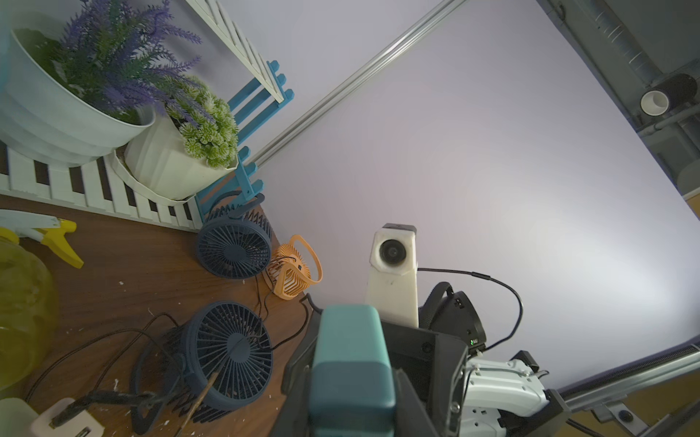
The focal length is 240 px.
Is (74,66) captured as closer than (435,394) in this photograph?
No

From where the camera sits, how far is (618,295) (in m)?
0.579

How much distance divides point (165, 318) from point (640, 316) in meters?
0.971

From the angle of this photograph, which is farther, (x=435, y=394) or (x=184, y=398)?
(x=184, y=398)

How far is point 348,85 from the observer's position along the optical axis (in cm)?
73.5

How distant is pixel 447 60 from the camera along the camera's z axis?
0.684 meters

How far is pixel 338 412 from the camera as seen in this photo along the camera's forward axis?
0.077 metres

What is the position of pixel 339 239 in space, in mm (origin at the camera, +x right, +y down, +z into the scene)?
(-34, 9, 768)

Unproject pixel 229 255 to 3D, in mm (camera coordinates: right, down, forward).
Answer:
(-222, 32, 454)

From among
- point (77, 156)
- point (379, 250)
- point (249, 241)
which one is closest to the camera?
point (379, 250)

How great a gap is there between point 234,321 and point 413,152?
0.608 m

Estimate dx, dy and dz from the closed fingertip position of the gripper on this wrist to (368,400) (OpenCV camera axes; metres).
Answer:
(0.005, -0.003, -0.019)

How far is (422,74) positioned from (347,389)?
2.664 feet

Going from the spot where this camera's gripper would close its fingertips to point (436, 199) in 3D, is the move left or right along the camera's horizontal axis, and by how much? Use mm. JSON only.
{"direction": "right", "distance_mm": 244}

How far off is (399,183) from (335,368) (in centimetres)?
67.7

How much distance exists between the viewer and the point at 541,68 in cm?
62.9

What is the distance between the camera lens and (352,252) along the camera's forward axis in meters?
0.756

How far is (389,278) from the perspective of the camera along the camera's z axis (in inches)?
8.46

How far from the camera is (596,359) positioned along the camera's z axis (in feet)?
1.945

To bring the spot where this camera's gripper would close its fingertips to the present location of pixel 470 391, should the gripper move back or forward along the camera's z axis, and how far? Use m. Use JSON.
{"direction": "forward", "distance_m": 0.243}

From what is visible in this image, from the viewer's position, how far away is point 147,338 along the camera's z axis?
32.4 cm

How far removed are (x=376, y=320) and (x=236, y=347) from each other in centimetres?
27.5

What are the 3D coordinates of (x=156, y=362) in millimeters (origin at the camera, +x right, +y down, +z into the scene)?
(-252, 152, 319)

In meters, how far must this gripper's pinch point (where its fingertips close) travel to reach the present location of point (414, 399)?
0.028

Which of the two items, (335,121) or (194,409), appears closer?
(194,409)

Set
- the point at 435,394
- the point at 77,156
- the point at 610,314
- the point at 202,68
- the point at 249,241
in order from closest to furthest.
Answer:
the point at 435,394 < the point at 77,156 < the point at 249,241 < the point at 202,68 < the point at 610,314

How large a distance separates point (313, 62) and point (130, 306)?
663 mm
